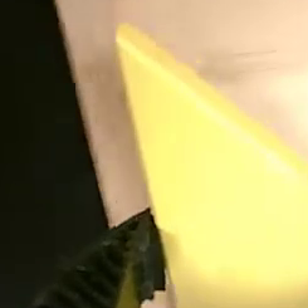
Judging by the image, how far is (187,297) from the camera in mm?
130

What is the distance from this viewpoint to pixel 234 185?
0.371 ft

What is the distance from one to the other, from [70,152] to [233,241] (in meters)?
0.053

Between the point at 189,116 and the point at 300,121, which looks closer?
the point at 189,116

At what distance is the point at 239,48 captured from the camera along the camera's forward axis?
5.39 inches

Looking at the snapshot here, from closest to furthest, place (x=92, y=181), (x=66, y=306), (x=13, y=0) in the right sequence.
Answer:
(x=66, y=306)
(x=13, y=0)
(x=92, y=181)

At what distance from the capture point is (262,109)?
143 millimetres

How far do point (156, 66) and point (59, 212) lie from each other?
6.9cm

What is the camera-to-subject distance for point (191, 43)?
0.137 metres

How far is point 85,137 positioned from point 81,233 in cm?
3.0

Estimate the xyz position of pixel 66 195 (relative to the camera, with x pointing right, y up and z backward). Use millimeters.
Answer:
(-24, -11, -158)

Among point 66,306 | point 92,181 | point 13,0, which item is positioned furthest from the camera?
point 92,181

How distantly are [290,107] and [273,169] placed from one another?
1.52 inches

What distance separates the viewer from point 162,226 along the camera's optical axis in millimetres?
123

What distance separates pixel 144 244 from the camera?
11.9cm

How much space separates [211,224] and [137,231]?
0.054 ft

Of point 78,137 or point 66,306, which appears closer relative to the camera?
point 66,306

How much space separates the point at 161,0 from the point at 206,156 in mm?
43

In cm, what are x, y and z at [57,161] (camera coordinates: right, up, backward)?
(-2.5, -0.2, -15.3)

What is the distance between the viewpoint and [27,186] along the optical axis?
0.157 m

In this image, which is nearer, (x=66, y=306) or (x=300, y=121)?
(x=66, y=306)

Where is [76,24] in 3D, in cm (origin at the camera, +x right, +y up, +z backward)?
(-1.8, 3.0, -13.4)

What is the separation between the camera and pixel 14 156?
6.04 inches
